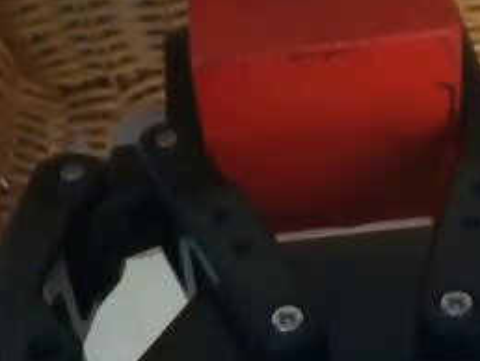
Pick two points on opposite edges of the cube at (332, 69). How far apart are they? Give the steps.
Physical size: about 4.1 cm
Edges: (195, 87), (464, 52)
Apparent size = sqrt((464 - 195)^2 + (87 - 52)^2) = 271 px
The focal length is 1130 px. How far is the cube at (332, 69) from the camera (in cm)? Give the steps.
Distance = focal length * physical size / apparent size = 1130 * 4.1 / 271 = 17.1 cm
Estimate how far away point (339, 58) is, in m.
0.170
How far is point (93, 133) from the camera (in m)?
0.354
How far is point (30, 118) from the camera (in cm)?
35.2
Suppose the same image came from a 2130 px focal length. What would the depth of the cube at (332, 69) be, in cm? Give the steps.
Distance = focal length * physical size / apparent size = 2130 * 4.1 / 271 = 32.2 cm
